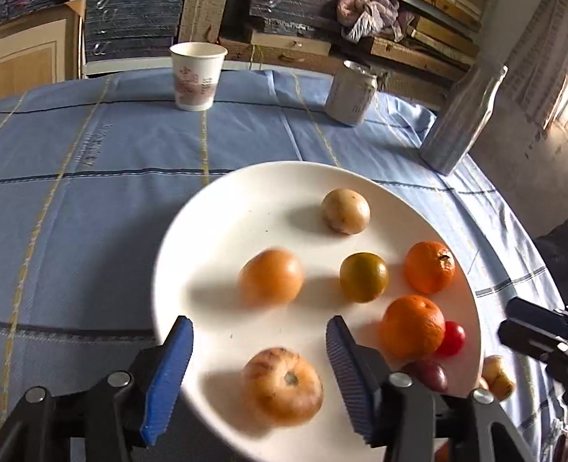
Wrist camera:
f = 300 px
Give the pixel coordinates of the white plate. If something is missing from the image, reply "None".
(x=224, y=220)
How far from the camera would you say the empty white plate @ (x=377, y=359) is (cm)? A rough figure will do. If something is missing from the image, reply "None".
None
